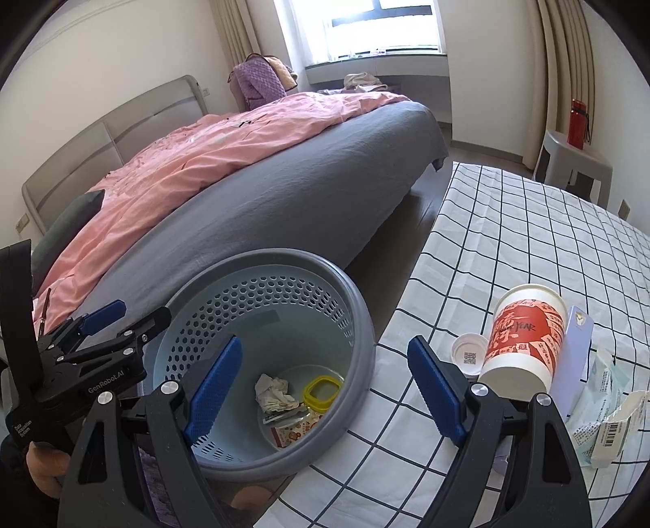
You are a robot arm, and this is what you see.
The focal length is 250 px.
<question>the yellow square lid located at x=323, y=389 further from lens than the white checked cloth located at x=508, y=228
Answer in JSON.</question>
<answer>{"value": true}</answer>
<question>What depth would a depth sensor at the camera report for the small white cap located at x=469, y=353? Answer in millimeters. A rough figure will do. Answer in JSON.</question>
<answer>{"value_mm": 182}</answer>
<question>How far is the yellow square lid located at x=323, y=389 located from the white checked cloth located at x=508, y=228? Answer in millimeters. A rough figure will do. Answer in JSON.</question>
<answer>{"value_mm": 393}</answer>
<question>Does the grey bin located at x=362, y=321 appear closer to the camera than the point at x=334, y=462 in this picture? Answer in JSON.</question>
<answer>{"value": false}</answer>
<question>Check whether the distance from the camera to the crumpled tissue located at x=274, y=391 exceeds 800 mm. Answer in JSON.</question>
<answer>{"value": false}</answer>
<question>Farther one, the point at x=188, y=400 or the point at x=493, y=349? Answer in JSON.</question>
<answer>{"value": "point at x=493, y=349"}</answer>
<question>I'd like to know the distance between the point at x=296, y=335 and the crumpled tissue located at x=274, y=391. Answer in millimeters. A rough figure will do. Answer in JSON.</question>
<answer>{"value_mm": 114}</answer>
